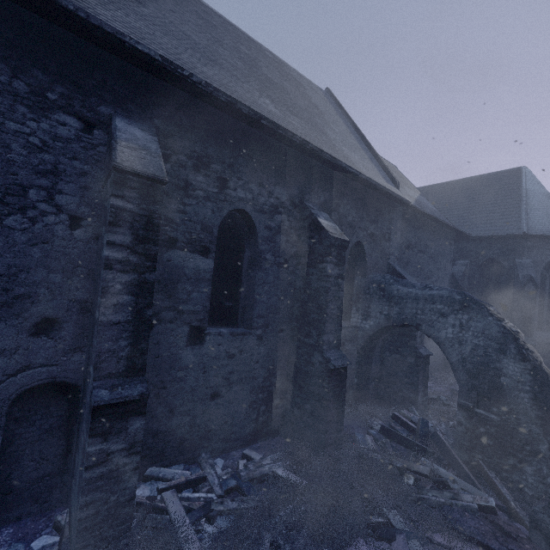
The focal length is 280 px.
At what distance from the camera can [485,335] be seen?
592cm

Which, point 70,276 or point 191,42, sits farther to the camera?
point 191,42

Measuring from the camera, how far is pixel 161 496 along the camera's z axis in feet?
14.5

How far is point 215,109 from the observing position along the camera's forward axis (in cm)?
559

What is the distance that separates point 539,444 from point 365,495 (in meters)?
3.34

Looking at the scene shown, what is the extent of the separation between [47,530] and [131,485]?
168cm

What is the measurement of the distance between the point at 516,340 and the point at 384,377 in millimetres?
4434

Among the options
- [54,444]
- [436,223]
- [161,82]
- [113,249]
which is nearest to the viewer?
[113,249]

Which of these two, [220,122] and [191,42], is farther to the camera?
[191,42]

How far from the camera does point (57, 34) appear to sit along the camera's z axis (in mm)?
4043

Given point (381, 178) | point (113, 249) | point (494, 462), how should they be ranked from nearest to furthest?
point (113, 249) → point (494, 462) → point (381, 178)

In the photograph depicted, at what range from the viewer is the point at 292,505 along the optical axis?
4496 millimetres

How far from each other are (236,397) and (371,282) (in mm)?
5223

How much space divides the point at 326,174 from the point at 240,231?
313 centimetres

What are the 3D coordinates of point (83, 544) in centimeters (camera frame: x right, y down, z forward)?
(-222, 312, 319)

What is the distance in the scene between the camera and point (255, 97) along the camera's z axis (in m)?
6.84

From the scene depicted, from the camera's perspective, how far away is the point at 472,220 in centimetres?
1603

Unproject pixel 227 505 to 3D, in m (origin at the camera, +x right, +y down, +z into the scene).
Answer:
(-0.75, 3.63, 4.32)

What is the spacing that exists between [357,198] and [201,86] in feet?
17.9

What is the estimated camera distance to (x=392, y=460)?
18.3ft

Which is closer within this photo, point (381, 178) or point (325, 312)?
point (325, 312)

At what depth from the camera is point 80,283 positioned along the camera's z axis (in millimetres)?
4301

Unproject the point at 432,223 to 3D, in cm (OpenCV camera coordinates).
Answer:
(718, -233, 1252)
